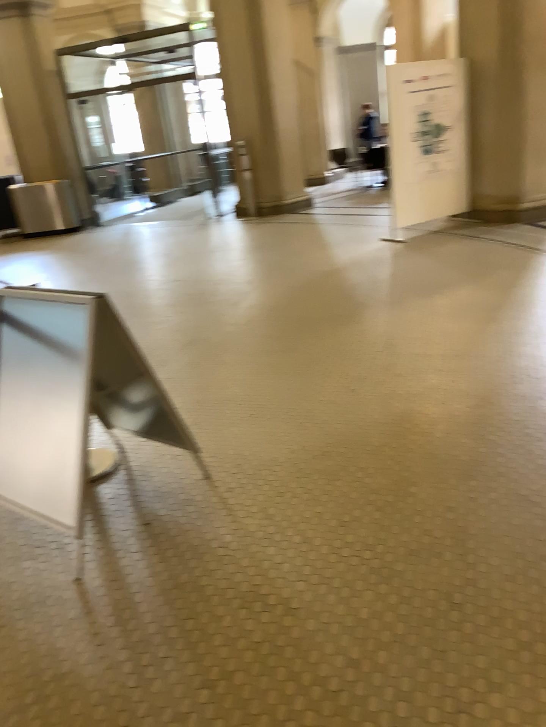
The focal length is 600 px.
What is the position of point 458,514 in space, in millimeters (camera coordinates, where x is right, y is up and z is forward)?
(718, -597, 2348)

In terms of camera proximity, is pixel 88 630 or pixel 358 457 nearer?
pixel 88 630

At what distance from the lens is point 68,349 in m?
2.26

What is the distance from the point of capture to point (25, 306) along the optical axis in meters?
2.40

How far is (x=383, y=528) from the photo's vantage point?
2318mm

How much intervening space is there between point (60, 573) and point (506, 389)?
2.42 m

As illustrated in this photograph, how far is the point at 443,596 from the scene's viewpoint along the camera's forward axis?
6.43 ft

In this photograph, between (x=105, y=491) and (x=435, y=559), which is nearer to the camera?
(x=435, y=559)

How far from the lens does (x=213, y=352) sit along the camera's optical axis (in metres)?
4.34

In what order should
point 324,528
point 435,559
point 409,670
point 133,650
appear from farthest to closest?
point 324,528, point 435,559, point 133,650, point 409,670

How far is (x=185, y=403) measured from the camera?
362 cm

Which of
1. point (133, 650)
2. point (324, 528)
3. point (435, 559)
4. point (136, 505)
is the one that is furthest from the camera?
point (136, 505)

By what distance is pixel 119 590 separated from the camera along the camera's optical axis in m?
2.17

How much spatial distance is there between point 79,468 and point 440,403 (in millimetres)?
1901

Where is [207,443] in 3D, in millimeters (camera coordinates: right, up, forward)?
(-345, -424, 3117)

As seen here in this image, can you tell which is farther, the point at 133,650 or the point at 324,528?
the point at 324,528

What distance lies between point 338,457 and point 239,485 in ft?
1.62

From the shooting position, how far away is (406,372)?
3.65 m

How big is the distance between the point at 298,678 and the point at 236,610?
351mm

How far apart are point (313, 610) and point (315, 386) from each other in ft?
5.83

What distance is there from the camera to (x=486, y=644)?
1768 mm

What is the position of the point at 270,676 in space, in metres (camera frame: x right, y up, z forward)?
(-0.01, -0.92, 1.75)

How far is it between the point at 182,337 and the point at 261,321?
2.19 ft
